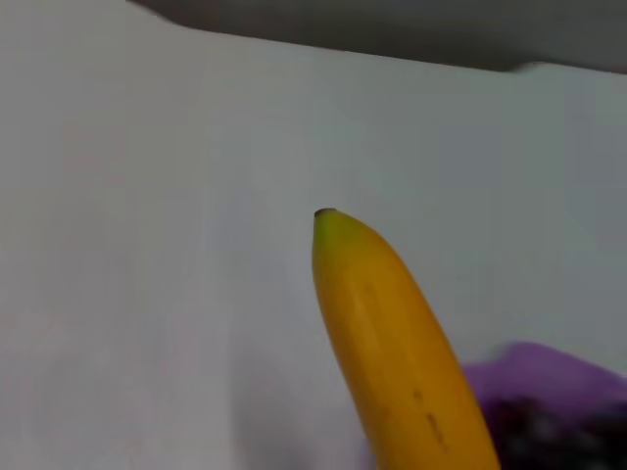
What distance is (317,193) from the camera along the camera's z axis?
42.4 centimetres

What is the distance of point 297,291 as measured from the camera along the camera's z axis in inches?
14.74

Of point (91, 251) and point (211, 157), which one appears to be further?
point (211, 157)

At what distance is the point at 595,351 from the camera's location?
41.5 centimetres

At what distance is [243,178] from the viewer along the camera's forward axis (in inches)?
16.26

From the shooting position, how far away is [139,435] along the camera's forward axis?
301mm

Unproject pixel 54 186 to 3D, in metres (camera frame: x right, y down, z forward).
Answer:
(-0.155, -0.031, 0.369)

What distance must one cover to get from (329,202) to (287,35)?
0.635ft

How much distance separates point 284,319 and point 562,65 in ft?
1.350

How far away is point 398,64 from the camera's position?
20.39 inches

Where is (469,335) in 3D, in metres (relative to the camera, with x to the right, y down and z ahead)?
(0.106, 0.064, 0.390)

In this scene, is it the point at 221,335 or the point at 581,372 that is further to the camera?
the point at 581,372

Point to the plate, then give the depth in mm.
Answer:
(549, 367), 395 mm

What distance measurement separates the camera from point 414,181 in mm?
456

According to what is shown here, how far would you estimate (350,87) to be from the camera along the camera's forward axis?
19.28 inches

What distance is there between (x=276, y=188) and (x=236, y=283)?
0.274ft

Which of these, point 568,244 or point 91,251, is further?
point 568,244

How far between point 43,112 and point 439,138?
0.297 m
